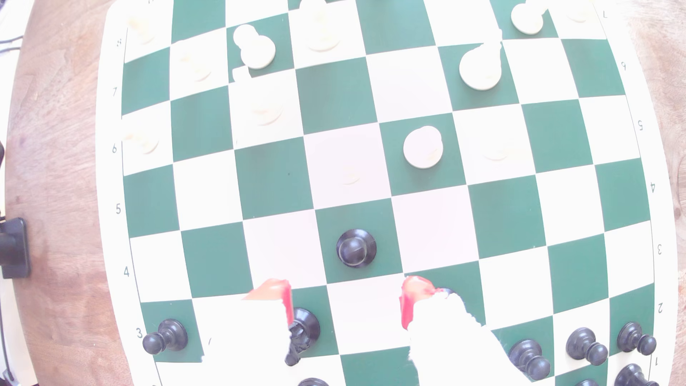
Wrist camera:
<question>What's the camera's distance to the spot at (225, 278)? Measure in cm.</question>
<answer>21.4 centimeters.</answer>
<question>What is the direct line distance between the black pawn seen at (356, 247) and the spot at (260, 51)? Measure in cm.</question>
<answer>11.3 centimeters.</answer>
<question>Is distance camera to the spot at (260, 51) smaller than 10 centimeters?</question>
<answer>No.</answer>
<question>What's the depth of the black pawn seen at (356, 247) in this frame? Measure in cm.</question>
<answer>19.9 centimeters.</answer>
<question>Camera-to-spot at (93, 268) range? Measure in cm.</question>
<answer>22.1 centimeters.</answer>
